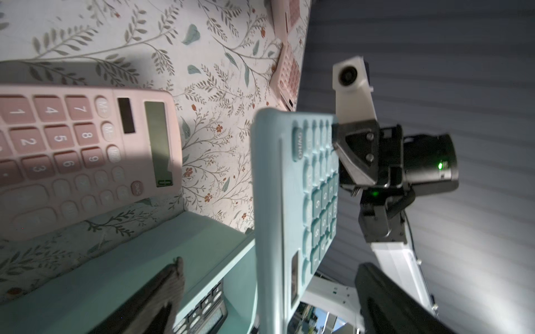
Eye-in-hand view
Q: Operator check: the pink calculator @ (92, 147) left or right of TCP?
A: Looks like left.
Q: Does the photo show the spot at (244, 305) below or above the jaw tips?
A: In the photo, the spot at (244, 305) is below the jaw tips.
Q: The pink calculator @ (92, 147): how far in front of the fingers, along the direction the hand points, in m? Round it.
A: I'd say 0.10m.
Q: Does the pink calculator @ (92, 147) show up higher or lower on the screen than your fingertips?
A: In the shot, the pink calculator @ (92, 147) appears higher than the fingertips.
